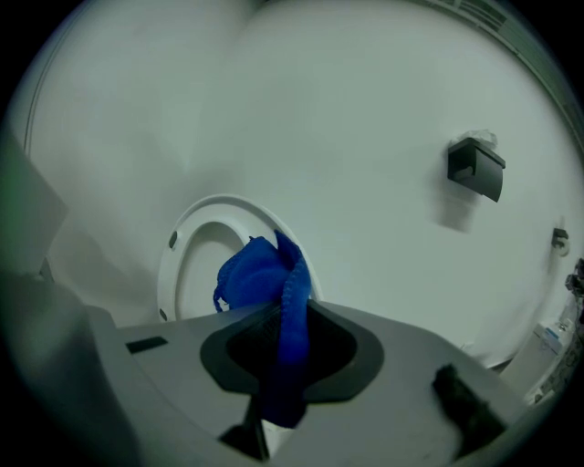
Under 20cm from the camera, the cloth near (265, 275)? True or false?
true
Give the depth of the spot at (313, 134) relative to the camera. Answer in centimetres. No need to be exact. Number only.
37
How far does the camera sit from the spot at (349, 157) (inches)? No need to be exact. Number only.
14
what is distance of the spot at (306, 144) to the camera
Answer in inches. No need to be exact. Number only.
15
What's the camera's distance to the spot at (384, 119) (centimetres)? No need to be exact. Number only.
29
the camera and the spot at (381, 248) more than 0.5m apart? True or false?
false
